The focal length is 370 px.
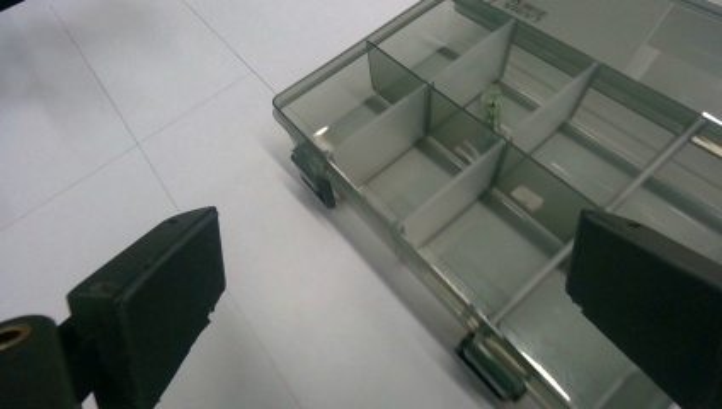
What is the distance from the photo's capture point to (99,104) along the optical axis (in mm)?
268

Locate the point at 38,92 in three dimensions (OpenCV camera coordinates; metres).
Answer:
(-0.247, -0.085, 0.283)

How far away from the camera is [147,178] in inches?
9.08

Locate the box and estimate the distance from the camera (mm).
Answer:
(475,171), 160 mm

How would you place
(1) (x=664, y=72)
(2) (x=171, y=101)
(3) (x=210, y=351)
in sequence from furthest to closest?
(2) (x=171, y=101), (1) (x=664, y=72), (3) (x=210, y=351)

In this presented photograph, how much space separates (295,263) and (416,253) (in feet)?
0.246

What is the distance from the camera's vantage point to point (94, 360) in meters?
0.058

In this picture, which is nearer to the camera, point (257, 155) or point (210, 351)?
point (210, 351)

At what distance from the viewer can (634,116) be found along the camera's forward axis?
0.666 feet

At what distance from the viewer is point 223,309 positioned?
184 mm

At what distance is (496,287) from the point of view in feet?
0.563

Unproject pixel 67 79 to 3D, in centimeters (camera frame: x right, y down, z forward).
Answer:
(-22.8, -9.7, 28.6)

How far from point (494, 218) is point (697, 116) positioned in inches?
3.57

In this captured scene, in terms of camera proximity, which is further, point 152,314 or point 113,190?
point 113,190

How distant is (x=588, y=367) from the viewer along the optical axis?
0.499 ft

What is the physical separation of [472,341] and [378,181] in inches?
3.91

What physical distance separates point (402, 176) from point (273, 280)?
0.088m

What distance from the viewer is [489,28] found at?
0.216m
